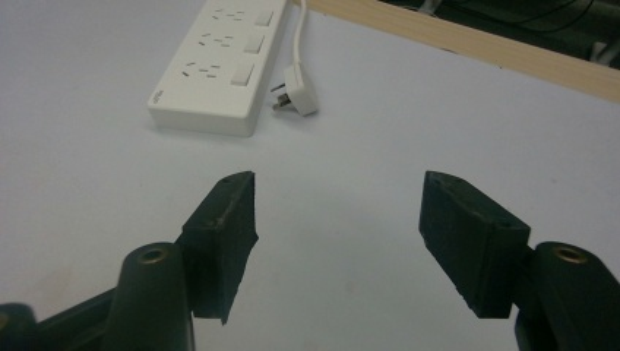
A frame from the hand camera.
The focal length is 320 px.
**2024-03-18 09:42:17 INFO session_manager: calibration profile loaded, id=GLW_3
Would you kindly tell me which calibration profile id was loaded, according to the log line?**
The id is GLW_3.

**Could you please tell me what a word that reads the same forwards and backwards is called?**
It is called a palindrome.

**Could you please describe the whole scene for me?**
A pale tabletop is seen from above, with two dark gripper fingers reaching in from the lower left and lower right. Near the top is a white power strip with three switches, and its plug lies beside it. A light wooden edge runs along the far side of the table, with a dark area and some cables beyond it.

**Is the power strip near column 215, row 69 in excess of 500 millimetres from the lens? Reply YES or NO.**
NO

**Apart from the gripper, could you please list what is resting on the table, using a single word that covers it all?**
Powerboard

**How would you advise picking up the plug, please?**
Grip its body, not the prongs.

